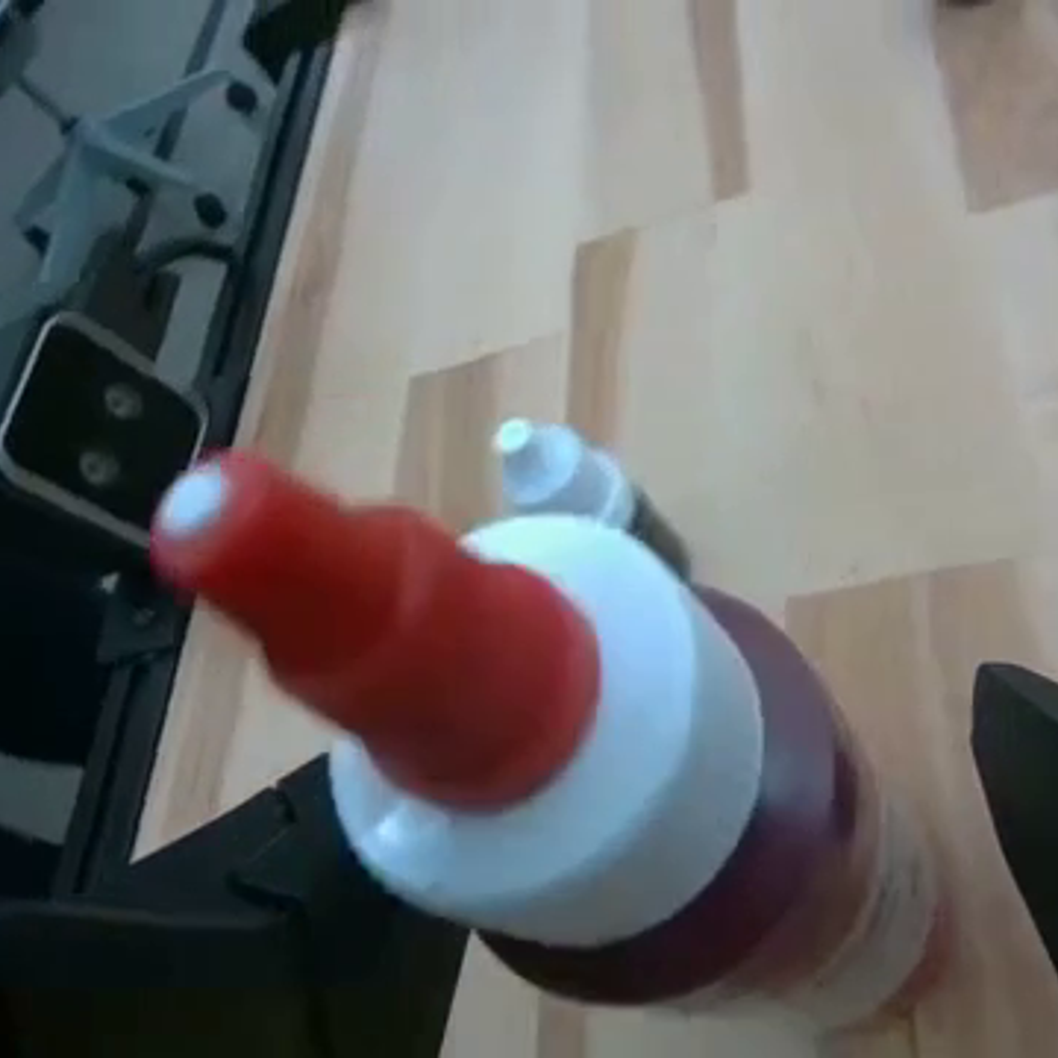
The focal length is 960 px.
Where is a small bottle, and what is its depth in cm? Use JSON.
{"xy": [615, 797], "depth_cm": 6.0}
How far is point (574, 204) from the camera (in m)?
0.24
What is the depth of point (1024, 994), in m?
0.12
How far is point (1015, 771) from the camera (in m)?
0.10
